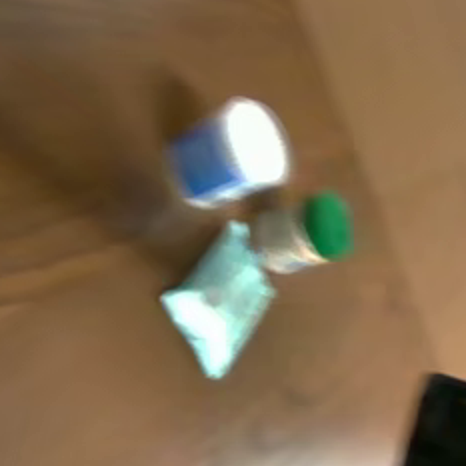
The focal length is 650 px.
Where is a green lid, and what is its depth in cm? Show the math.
Position in the image: (331, 231)
Edges: (329, 193), (329, 259)
Apparent size = 259 - 193 = 66 px
True size ≈ 6.5 cm
Distance = focal length · true size / apparent size = 650 · 6.5 / 66 = 64.0 cm
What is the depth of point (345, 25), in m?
0.914
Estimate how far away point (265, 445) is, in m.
0.595
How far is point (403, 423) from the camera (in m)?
0.830
